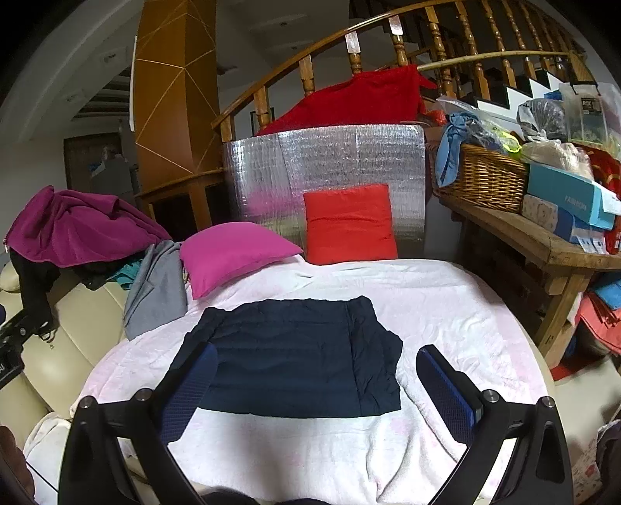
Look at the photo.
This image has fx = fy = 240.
Which one is farther, camera-wise: the wicker basket at (484, 179) or the point at (142, 124)?
=> point at (142, 124)
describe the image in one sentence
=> Two black gripper arms reach over a white-covered surface with a dark folded garment laid on it, with cushions behind and a curved staircase railing in the background.
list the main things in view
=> grippers, dark garment, white sheet, two cushions, foil panel, wicker basket, wooden table, clothes pile, stair railing
Which is farther from the spot the photo was taken from, the grey garment at (159, 287) or the silver foil panel at (330, 155)?
=> silver foil panel
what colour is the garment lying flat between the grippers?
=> dark navy
